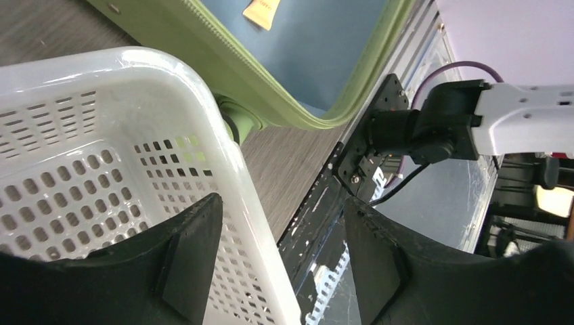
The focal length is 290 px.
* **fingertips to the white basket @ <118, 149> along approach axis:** 7 centimetres.
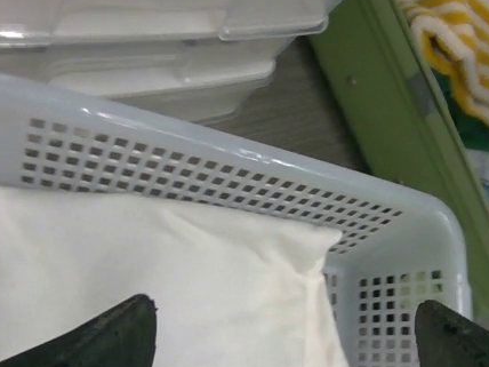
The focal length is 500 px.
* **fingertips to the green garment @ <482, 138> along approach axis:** 29 centimetres.
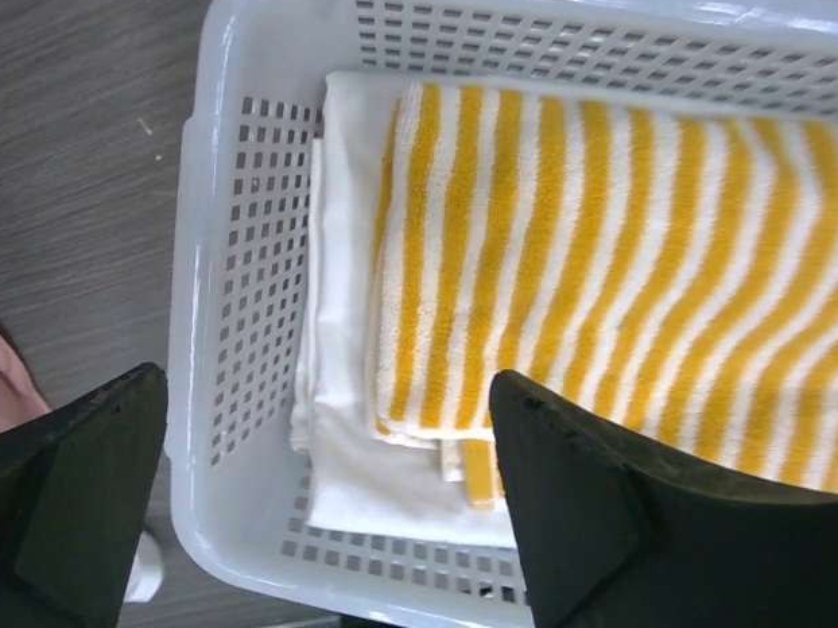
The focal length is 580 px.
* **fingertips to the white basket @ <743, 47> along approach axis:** 11 centimetres.
